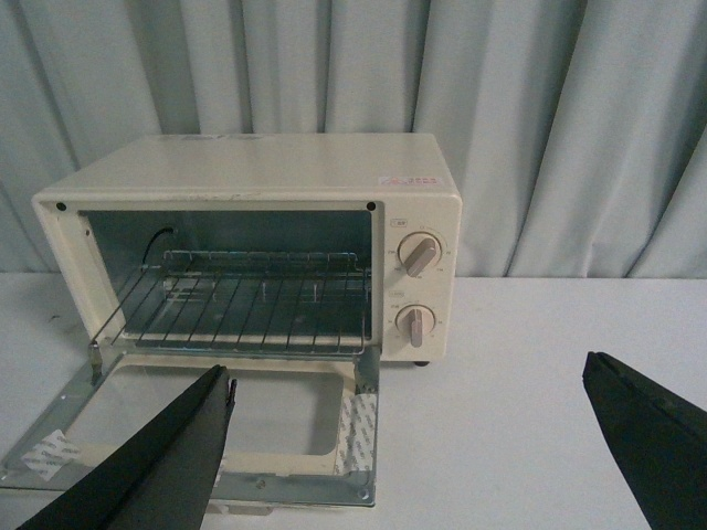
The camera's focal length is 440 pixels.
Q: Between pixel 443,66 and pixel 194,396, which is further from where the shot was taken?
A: pixel 443,66
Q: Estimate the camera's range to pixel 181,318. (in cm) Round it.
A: 49
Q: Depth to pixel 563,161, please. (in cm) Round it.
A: 52
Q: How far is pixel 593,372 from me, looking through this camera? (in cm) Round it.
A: 10
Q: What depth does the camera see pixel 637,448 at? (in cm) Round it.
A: 8
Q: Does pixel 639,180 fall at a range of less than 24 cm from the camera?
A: No
